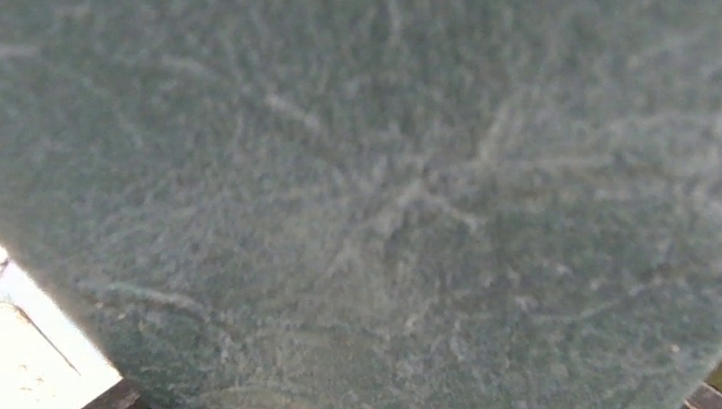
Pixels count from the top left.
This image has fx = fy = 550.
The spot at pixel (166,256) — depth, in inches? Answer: 2
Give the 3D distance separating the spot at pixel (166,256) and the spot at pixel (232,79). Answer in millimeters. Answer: 22
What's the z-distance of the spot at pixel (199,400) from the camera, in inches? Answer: 3
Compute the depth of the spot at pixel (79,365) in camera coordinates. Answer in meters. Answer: 0.43
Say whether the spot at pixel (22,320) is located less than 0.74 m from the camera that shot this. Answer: yep
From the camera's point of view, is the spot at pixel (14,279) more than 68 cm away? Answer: nope
